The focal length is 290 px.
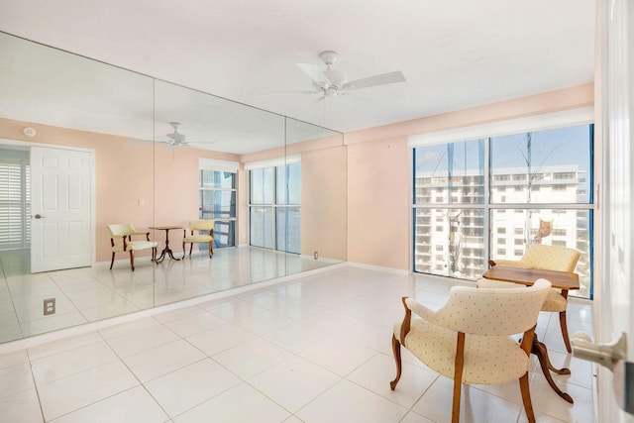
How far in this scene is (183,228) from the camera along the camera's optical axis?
3.62 meters

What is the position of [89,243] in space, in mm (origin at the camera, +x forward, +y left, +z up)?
(3021, 2332, -325)

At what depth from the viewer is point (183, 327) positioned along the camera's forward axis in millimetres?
3064

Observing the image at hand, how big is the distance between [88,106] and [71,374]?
98.4 inches

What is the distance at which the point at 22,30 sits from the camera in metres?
2.48

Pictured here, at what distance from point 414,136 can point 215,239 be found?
12.0 ft

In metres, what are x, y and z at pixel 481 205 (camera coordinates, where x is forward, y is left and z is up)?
(4.51, -2.52, 0.09)

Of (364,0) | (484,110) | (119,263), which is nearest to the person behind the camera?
(364,0)

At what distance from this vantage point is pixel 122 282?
10.8 ft

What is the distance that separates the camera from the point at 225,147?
4.01 meters

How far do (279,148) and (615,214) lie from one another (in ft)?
14.9

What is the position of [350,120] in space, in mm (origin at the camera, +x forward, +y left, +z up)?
(5164, -582, 1598)

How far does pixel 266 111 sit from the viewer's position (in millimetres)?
4613

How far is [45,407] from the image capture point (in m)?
1.88

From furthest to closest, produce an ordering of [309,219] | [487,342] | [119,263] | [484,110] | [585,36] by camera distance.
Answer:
[309,219] → [484,110] → [119,263] → [585,36] → [487,342]

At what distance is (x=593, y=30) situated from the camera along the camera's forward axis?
249cm

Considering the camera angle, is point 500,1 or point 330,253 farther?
point 330,253

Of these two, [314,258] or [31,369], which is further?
[314,258]

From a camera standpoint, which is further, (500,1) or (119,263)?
(119,263)

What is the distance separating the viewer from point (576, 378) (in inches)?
85.5

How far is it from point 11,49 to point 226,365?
3.26 meters

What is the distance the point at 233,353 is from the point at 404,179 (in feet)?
12.9

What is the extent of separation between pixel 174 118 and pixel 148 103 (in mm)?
304
